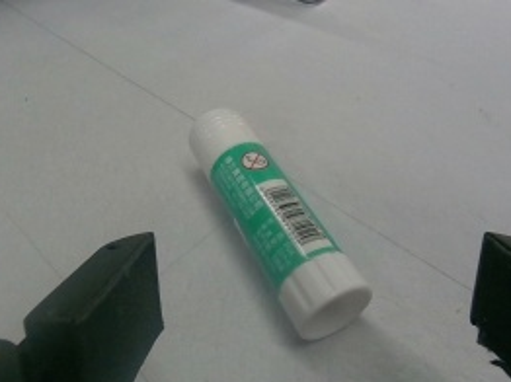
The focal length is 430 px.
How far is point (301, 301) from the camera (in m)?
0.123
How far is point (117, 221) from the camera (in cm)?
17.5
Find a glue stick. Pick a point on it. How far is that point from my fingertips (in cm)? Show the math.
Where the fingertips would meet: at (311, 258), depth ~ 11.2 cm
Glue stick: at (322, 291), depth ~ 12.0 cm
Ahead = object depth - fingertip depth = 12.0 - 11.2 = 0.8 cm
Right of the fingertips ~ 0.4 cm
Down from the fingertips ~ 1.0 cm
Total distance = sqrt(ahead**2 + right**2 + down**2) = sqrt(0.8**2 + 0.4**2 + 1.0**2) = 1.3 cm
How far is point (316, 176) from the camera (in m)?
0.180
